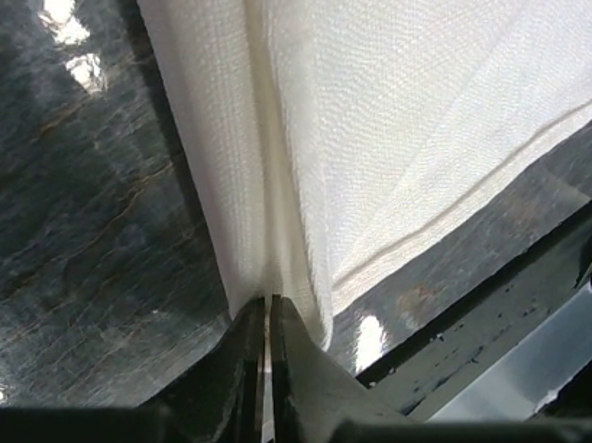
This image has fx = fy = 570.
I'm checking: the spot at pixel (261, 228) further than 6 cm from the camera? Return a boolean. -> True
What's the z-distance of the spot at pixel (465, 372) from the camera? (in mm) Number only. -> 356
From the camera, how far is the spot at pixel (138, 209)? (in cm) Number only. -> 10.5
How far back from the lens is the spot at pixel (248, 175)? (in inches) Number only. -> 4.6
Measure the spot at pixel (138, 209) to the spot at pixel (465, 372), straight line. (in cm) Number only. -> 30.2
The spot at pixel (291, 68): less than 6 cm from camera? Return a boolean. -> False
